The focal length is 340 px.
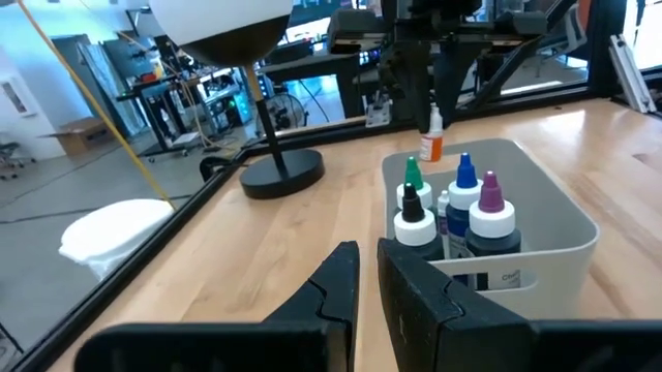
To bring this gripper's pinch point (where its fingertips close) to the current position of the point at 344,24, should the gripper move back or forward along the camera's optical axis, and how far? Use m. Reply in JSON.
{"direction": "forward", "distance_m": 0.151}

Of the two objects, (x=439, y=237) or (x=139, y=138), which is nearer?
(x=439, y=237)

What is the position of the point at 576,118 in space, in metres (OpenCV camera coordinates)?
(0.429, -0.126, 0.585)

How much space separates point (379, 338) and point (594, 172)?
36.1cm

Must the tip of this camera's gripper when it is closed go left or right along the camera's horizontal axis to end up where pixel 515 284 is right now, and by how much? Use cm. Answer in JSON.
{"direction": "right", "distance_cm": 11.2}

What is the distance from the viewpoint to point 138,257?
455mm

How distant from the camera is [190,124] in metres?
4.712

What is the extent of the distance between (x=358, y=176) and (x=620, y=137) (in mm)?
390

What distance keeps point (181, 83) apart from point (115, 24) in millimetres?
1411

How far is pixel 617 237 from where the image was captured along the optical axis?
0.316 m

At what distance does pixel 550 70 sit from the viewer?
316.3cm

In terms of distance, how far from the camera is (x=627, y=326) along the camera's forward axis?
0.117ft

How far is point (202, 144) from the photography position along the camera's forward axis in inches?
172.47

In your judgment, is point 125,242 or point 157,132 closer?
point 125,242

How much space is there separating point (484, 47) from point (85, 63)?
559.4 cm

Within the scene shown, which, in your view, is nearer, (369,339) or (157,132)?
(369,339)

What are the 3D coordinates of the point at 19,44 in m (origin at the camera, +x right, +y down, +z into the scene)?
(-4.301, -1.984, 4.545)

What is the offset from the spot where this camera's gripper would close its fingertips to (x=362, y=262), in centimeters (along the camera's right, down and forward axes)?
(2.1, 6.1, 25.6)

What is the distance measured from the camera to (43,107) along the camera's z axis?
15.770ft

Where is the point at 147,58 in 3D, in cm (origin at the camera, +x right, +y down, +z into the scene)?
(-232.4, -164.2, 414.0)

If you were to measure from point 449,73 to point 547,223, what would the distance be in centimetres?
15.2

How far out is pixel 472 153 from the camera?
37.3cm

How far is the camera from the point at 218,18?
17.16 inches

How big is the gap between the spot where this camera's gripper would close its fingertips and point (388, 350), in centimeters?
19.1

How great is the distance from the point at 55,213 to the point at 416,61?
13.432 feet

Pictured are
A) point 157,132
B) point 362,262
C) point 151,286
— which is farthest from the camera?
point 157,132

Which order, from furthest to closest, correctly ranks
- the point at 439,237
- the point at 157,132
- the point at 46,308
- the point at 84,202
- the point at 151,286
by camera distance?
the point at 157,132, the point at 84,202, the point at 46,308, the point at 151,286, the point at 439,237
